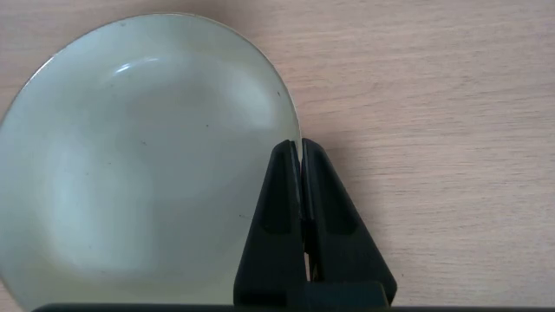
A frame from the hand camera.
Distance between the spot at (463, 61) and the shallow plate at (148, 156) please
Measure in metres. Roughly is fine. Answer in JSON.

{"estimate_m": 0.19}

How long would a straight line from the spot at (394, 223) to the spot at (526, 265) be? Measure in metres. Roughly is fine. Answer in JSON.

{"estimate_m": 0.06}

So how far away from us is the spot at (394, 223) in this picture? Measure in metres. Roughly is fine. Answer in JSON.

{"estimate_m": 0.14}

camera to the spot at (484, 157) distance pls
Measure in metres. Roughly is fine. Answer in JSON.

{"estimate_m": 0.15}

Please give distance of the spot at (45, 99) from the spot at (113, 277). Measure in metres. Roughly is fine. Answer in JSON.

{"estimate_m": 0.11}

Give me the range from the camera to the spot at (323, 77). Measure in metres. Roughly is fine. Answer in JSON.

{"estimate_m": 0.17}

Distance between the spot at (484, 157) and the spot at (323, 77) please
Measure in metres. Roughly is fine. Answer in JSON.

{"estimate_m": 0.10}

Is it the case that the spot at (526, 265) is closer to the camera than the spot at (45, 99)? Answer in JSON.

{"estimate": true}

